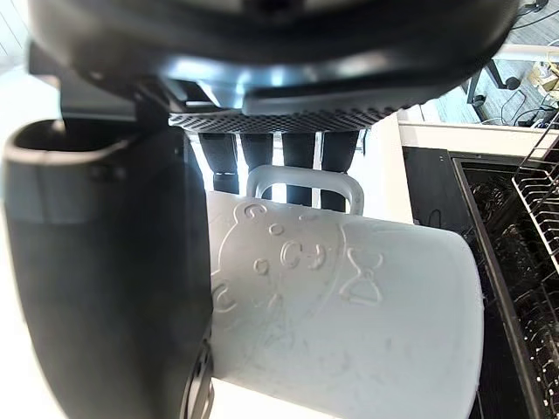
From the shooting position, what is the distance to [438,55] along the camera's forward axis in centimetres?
4.8

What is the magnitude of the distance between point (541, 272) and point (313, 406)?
49.6cm

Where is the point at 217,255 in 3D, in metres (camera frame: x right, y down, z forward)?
(-0.020, 0.013, 0.080)

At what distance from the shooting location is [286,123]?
7.8cm

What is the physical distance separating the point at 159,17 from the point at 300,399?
0.080 meters

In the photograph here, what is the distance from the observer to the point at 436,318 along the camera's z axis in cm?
6.7

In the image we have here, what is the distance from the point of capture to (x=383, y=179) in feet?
1.517

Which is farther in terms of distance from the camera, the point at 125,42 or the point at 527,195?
the point at 527,195

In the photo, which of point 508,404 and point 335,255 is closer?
point 335,255

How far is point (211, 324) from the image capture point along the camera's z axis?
69 mm

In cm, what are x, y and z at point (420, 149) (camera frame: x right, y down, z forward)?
(29.5, -13.8, 57.0)

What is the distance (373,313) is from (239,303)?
3.6 centimetres

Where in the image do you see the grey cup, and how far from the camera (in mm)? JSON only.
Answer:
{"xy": [350, 305], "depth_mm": 71}

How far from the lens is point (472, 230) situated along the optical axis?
16.82 inches

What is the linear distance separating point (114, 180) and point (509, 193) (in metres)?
0.633

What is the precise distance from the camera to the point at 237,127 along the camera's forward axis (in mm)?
82

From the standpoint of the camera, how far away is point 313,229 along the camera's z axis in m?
0.085
